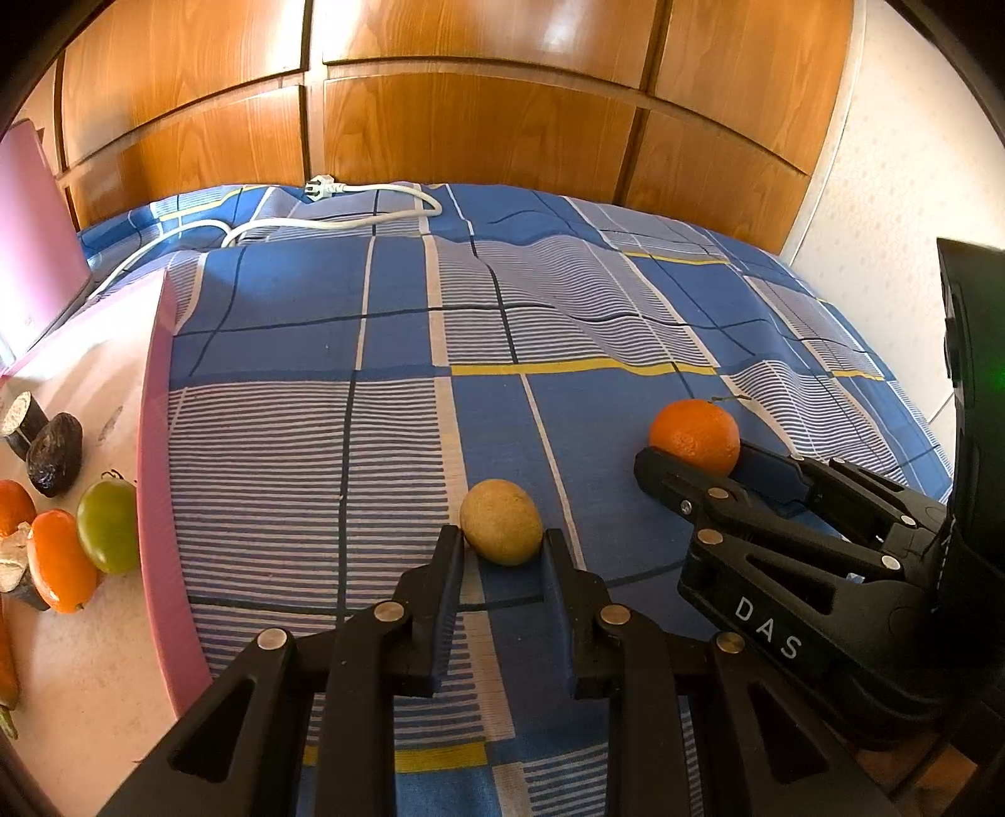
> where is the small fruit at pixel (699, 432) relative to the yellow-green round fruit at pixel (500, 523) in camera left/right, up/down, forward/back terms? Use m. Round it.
Right: 0.08 m / up: 0.03 m / forward: 0.02 m.
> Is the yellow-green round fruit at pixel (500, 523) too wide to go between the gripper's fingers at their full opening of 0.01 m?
Yes.
